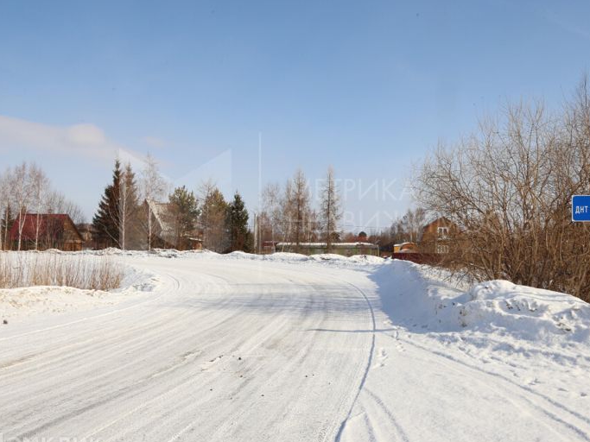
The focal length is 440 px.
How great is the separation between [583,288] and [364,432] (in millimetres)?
11543

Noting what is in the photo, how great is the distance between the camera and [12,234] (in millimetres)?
49982

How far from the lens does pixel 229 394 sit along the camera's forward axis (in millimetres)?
5407

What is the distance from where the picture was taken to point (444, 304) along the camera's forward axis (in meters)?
10.2

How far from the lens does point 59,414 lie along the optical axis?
4.82m

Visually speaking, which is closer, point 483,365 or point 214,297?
point 483,365

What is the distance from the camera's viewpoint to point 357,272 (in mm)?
26374

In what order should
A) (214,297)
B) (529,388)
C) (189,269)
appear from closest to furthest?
(529,388) → (214,297) → (189,269)

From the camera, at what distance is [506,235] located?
12.5m

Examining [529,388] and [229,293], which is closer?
[529,388]

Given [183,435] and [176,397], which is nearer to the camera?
[183,435]

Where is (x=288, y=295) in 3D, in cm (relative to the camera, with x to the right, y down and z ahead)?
(-21, 257, 1530)

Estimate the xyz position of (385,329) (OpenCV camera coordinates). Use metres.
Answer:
(2.03, 2.41, 9.70)

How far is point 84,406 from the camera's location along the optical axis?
5074 mm

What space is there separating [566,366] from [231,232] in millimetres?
50975

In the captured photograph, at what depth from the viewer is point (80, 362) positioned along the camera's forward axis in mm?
6985

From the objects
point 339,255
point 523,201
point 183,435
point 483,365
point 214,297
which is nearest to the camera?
point 183,435

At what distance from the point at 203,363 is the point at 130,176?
49.1 m

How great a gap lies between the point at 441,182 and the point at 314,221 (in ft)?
111

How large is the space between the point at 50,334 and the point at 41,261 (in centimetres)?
964

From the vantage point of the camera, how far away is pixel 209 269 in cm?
2701

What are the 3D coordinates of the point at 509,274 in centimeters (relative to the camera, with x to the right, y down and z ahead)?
(637, 161, 1266)

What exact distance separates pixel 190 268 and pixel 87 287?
36.3ft
